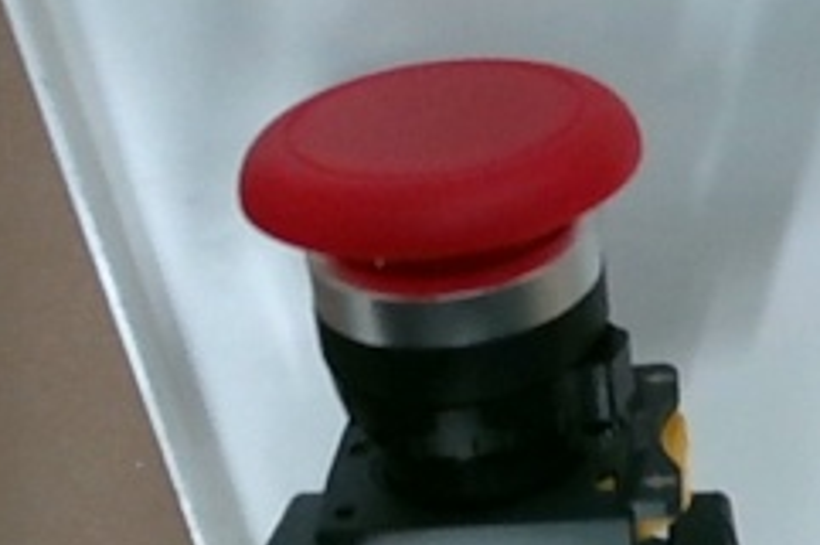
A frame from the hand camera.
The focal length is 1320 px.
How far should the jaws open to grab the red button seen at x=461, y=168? 1.5 inches
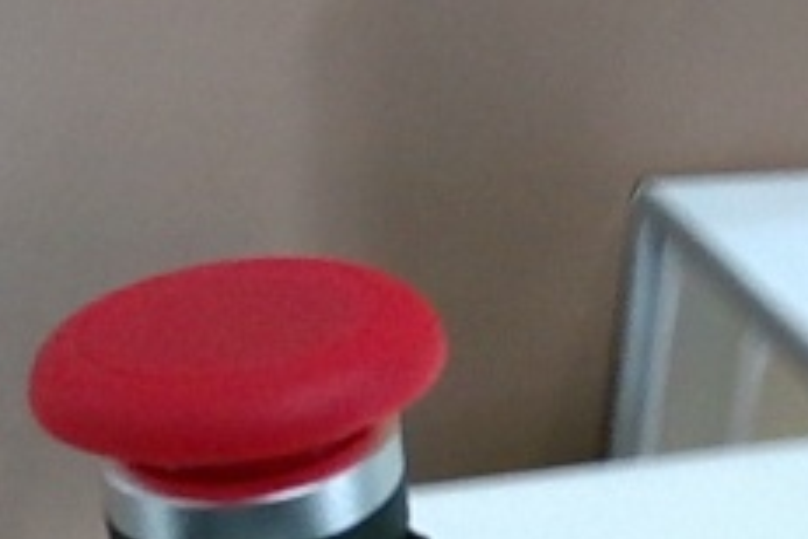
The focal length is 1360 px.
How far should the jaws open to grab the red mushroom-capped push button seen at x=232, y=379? 1.5 inches
